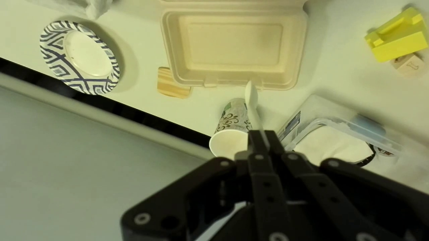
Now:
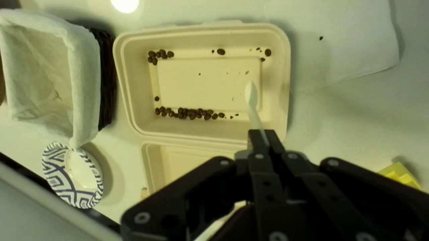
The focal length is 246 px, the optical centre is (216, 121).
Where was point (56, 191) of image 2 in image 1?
[64, 81]
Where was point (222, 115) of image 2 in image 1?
out of view
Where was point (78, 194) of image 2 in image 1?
[88, 82]
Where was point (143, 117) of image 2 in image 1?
out of view
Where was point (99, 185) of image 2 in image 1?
[115, 67]
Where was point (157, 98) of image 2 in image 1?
out of view
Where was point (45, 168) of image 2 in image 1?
[45, 56]
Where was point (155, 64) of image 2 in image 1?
out of view
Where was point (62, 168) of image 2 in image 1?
[63, 56]
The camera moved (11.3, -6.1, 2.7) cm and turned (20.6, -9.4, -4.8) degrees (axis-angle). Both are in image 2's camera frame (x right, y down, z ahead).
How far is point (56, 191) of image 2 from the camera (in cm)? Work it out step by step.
Same point in image 1: (64, 81)
Lens distortion: small
With the camera's turn undone = (64, 81) rotated by (-20.6, 9.4, 4.8) degrees = (115, 160)
Parallax in x = 115 - 56 = 59 px
Pixels from centre = 115 - 216 = -101 px
Depth = (focal length × move right - pixels from centre × move ahead) / parallax = (246 × 11.3 - (-101) × 2.7) / 59 = (2779.8 - (-272.7)) / 59 = 3052.5 / 59 = 51.7 cm
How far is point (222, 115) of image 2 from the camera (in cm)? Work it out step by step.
Same point in image 1: out of view, so can't triangulate
Estimated depth ≈ 36.7 cm
